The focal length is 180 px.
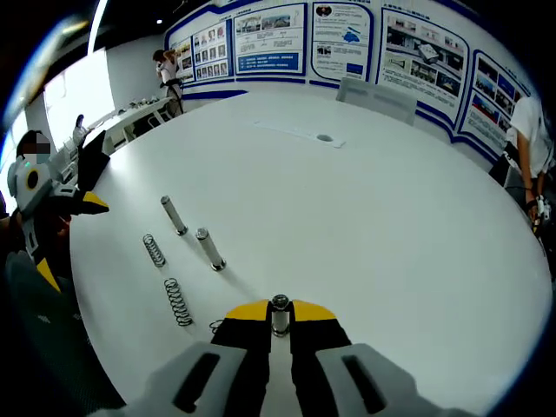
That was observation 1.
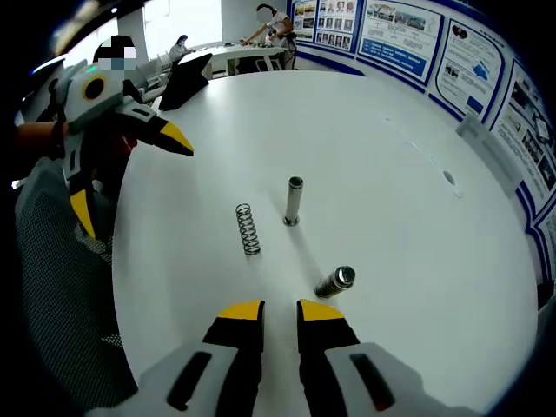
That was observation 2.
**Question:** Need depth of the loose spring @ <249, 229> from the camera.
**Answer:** about 18.7 centimetres

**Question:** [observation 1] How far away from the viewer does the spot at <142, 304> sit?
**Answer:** about 14.5 centimetres

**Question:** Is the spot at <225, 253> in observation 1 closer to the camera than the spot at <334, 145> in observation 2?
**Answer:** yes

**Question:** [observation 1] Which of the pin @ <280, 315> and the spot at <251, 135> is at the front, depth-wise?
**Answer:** the pin @ <280, 315>

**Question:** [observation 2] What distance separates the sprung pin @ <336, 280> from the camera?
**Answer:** about 10.6 centimetres

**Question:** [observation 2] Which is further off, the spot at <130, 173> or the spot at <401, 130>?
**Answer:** the spot at <401, 130>

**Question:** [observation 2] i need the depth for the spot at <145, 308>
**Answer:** about 13.0 centimetres

